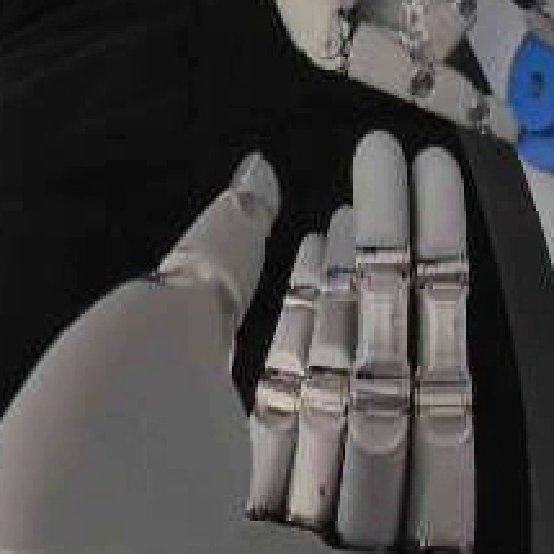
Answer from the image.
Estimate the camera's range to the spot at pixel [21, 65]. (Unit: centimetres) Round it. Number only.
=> 107
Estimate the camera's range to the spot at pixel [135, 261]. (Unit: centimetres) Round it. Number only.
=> 71
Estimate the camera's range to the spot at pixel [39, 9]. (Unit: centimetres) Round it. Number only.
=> 119
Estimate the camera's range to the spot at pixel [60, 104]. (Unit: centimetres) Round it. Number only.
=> 93
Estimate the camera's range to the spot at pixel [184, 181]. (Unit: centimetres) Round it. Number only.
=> 77
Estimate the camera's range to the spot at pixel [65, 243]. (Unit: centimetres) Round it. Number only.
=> 75
